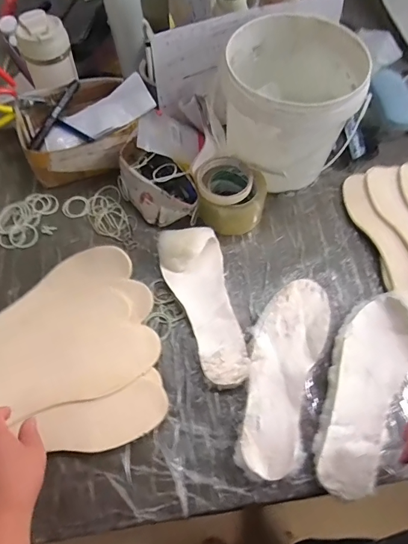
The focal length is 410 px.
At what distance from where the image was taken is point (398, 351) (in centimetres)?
55.5

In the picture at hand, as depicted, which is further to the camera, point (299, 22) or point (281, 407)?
point (299, 22)

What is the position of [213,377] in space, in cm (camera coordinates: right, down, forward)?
(1.3, 14.0, 54.3)

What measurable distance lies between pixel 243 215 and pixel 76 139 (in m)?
0.298

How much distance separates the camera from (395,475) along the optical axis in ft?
1.650

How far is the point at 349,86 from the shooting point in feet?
2.064

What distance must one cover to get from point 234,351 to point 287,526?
81.6 centimetres

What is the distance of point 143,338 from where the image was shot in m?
0.569

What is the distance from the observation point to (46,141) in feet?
2.223

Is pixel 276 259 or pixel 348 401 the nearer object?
pixel 348 401

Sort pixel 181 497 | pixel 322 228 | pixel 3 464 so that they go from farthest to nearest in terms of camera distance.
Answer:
pixel 322 228 → pixel 181 497 → pixel 3 464

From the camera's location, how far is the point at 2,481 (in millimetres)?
371

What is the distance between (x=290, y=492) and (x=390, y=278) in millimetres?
339

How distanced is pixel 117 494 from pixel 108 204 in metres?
0.436

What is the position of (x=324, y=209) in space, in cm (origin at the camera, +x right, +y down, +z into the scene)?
(20.8, -10.8, 70.0)

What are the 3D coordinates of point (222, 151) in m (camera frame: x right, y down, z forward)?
(0.031, -0.203, 0.684)

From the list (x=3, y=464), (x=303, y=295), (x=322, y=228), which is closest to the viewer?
(x=3, y=464)

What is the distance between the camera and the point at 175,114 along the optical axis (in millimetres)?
718

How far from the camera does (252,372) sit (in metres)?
0.542

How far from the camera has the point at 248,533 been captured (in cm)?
108.7

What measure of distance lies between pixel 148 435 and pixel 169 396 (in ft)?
0.184

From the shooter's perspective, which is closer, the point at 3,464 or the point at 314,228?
the point at 3,464

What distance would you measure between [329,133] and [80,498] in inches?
23.97
